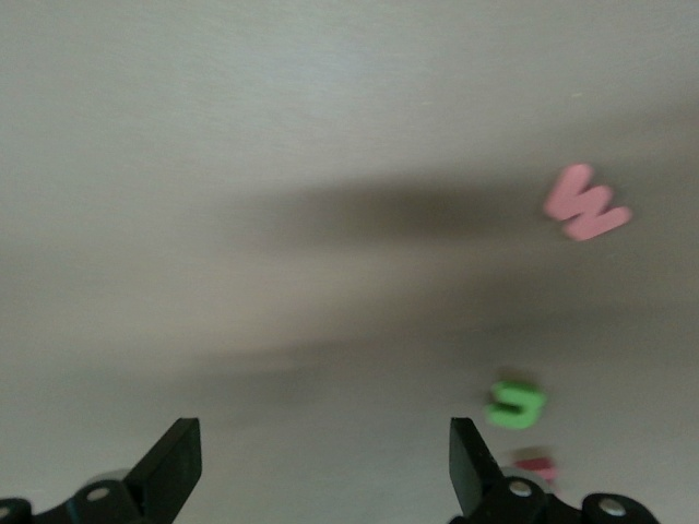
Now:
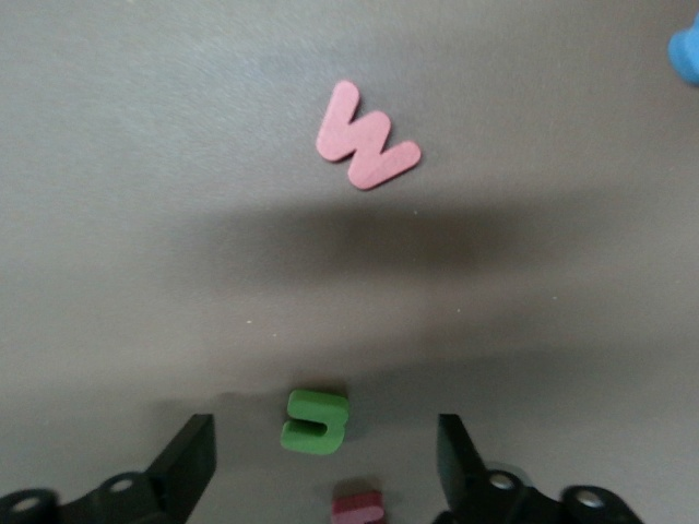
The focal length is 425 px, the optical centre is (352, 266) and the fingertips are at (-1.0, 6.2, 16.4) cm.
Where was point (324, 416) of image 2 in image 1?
[523, 401]
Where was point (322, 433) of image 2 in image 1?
[519, 414]
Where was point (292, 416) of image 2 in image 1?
[497, 400]
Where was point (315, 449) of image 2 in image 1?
[511, 424]
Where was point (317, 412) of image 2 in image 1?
[517, 398]
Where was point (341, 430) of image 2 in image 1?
[535, 412]
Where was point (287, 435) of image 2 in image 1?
[490, 413]
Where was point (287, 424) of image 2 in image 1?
[492, 405]
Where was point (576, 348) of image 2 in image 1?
out of view
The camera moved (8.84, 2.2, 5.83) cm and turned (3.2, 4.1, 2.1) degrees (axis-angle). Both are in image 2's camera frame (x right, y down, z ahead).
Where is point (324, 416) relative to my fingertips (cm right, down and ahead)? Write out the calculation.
Match in image 1: (523, 401)
Lens distortion: small
Without the rotation = (523, 401) rotated by (-3.2, -4.1, -2.1) degrees = (497, 418)
Disparity in x = 497 - 324 = 173 px
Pixels from centre = 497 - 352 = 145 px
Depth = (focal length · move right - pixels from centre · move ahead) / disparity = (425 · 8.84 - 145 · 5.83) / 173 = (3757 - 845.35) / 173 = 2911.65 / 173 = 16.8 cm
Right of the camera = (x - centre x) · depth / focal length = (324 - 352) · 16.8 / 425 = -1.1 cm
Down from the camera = (y - centre y) · depth / focal length = (416 - 266) · 16.8 / 425 = 5.9 cm
Offset = (right, down, depth) - fingertips = (-1.1, 5.9, 16.8) - (-1.0, 6.2, 16.4) = (-0.1, -0.3, 0.4) cm
Between the fingers? yes
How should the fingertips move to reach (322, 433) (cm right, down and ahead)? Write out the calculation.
Match in image 1: (519, 414)
Lens distortion: small
Without the rotation = (519, 414) rotated by (-3.2, -4.1, -2.1) degrees = (493, 431)
Disparity in x = 493 - 322 = 171 px
Pixels from centre = 493 - 352 = 141 px
Depth = (focal length · move right - pixels from centre · move ahead) / disparity = (425 · 8.84 - 141 · 5.83) / 171 = (3757 - 822.03) / 171 = 2934.97 / 171 = 17.2 cm
Right of the camera = (x - centre x) · depth / focal length = (322 - 352) · 17.2 / 425 = -1.2 cm
Down from the camera = (y - centre y) · depth / focal length = (433 - 266) · 17.2 / 425 = 6.8 cm
Offset = (right, down, depth) - fingertips = (-1.2, 6.8, 17.2) - (-1.0, 6.2, 16.4) = (-0.2, 0.6, 0.8) cm
Between the fingers? maybe
